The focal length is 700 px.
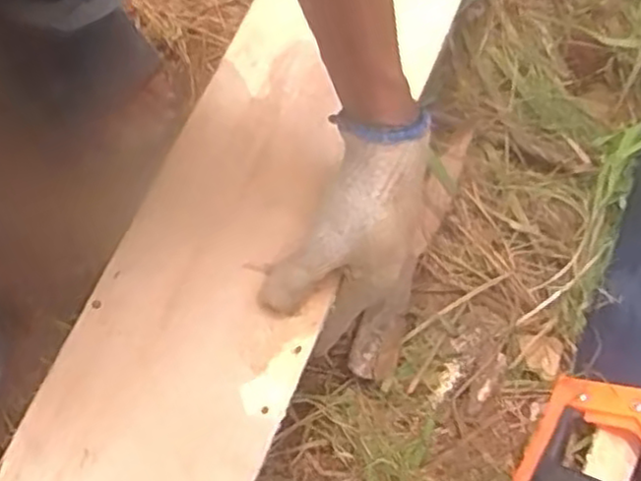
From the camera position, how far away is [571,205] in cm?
62.0

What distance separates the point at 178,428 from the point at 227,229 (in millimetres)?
141

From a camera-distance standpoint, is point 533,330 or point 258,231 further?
point 533,330

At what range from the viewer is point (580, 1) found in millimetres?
695

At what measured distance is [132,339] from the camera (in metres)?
0.443

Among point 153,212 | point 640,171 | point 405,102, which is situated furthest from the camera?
point 640,171

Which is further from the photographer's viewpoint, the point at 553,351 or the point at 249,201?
the point at 553,351

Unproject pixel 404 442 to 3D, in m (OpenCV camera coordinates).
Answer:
(0.063, 0.153, 0.526)

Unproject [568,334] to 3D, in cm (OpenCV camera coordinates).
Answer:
(19.3, 7.5, 56.3)

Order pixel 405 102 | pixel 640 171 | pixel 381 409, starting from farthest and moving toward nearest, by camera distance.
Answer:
1. pixel 640 171
2. pixel 381 409
3. pixel 405 102

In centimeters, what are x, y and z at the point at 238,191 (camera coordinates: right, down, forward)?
(-5.9, -3.5, 50.0)

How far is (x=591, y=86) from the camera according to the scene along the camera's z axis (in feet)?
2.329

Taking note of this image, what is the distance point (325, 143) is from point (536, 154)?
0.228 metres

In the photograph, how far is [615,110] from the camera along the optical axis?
696mm

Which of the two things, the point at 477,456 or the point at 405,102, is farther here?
the point at 477,456

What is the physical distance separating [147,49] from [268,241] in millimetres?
236

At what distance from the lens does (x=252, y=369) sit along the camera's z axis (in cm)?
44.6

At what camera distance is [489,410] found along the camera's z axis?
1.789ft

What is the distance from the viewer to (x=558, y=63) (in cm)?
68.8

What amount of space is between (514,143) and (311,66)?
0.216 metres

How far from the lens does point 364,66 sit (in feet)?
1.348

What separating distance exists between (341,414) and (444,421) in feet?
0.267

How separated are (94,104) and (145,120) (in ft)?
0.144
